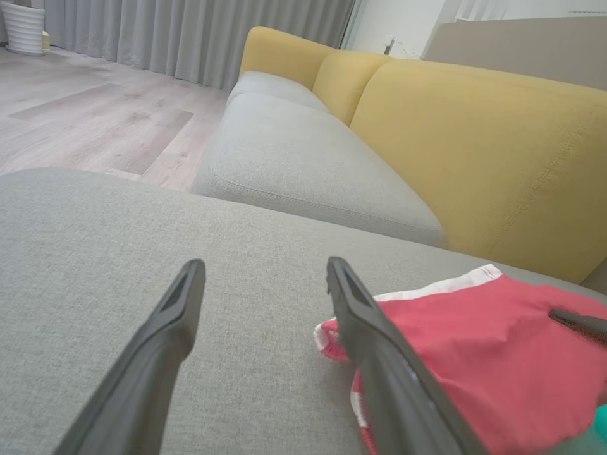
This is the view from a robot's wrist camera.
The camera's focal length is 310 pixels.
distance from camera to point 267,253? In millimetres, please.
327 mm
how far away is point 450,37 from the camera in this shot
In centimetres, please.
155.5 cm
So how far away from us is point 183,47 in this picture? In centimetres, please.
317.9 cm
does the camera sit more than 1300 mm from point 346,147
No
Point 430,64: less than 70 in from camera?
Yes
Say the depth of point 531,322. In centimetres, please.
30.9 cm
